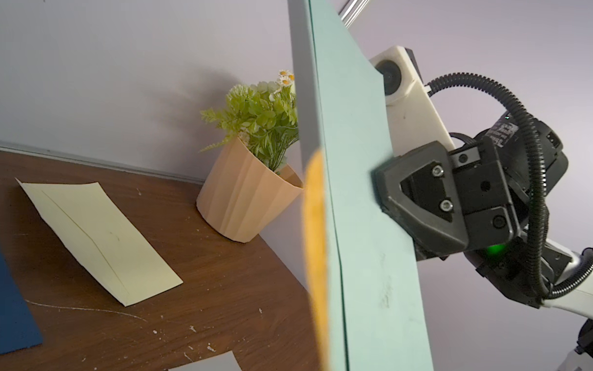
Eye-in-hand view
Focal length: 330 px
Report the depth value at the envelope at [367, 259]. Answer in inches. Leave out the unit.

5.1

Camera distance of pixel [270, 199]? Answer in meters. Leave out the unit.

0.694

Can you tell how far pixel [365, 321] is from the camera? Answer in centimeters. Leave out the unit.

11.4

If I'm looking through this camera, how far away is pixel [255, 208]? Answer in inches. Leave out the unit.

27.4

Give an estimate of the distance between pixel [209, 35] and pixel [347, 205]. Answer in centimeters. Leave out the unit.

59.9

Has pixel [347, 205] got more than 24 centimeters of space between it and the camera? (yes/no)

no

